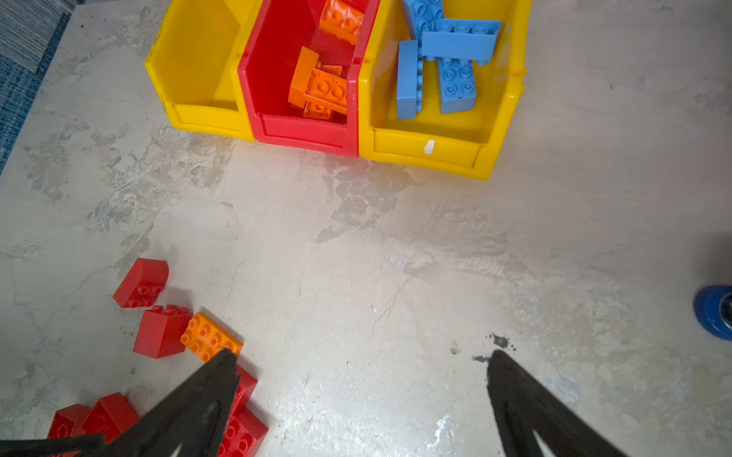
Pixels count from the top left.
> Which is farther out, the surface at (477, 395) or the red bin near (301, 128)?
the red bin near (301, 128)
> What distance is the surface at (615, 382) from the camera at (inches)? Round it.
8 inches
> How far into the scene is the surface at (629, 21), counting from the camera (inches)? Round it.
10 inches
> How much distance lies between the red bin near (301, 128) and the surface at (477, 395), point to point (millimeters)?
277 millimeters
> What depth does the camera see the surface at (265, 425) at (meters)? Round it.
0.24 meters
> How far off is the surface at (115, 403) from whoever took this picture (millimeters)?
269 millimeters
